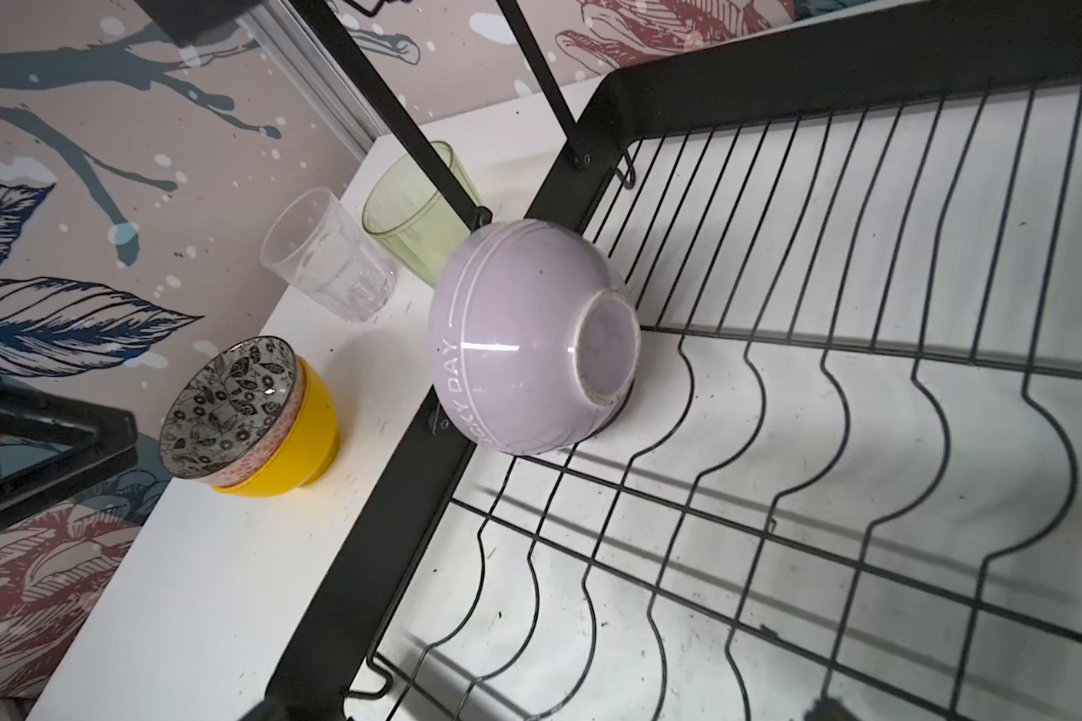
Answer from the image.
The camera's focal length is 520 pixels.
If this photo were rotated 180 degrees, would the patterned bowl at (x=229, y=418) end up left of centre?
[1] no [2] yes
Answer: 1
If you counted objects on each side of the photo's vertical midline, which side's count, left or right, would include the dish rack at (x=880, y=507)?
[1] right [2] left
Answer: 1
